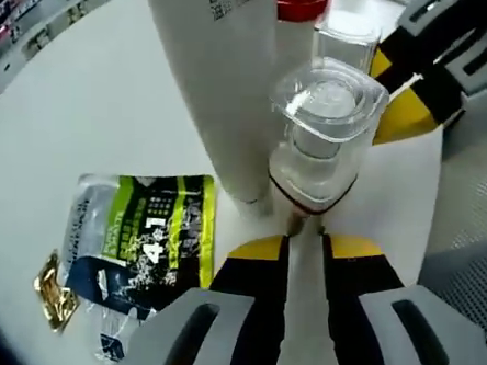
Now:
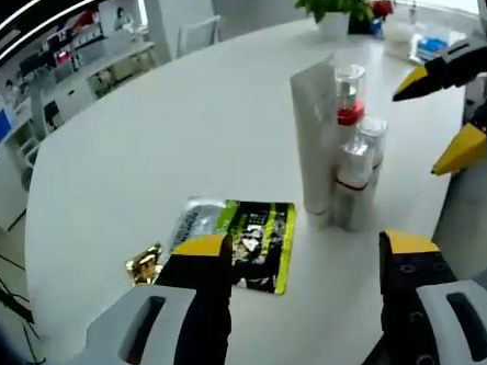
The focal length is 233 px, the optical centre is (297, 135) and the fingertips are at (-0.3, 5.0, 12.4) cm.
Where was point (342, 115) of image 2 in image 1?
[288, 0]
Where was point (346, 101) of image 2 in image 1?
out of view
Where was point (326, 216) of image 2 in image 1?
[264, 204]
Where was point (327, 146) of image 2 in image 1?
[249, 67]
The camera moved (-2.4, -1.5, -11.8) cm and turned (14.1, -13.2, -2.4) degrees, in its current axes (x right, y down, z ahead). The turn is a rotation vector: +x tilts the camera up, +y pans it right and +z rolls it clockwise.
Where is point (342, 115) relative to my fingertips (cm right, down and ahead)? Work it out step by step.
Same point in image 1: (288, 0)
Lens distortion: too large to triangulate
Depth by eye ≈ 21.1 cm
Right of the camera ≈ 4.2 cm
Down from the camera ≈ -1.9 cm
From the fingertips = (right, down, depth) - fingertips = (4.2, -1.9, 21.1) - (-0.3, 5.0, 12.4) = (4.5, -6.9, 8.7) cm
Between the fingers? no
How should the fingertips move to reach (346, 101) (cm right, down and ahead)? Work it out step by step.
Same point in image 1: out of view, so can't triangulate
Depth by eye ≈ 21.1 cm
Right of the camera = (x - centre x) · depth / focal length = (346 - 297) · 21.1 / 233 = 4.4 cm
Down from the camera = (y - centre y) · depth / focal length = (101 - 135) · 21.1 / 233 = -3.1 cm
From the fingertips = (right, down, depth) - fingertips = (4.4, -3.1, 21.1) - (-0.3, 5.0, 12.4) = (4.7, -8.1, 8.7) cm
Between the fingers? no
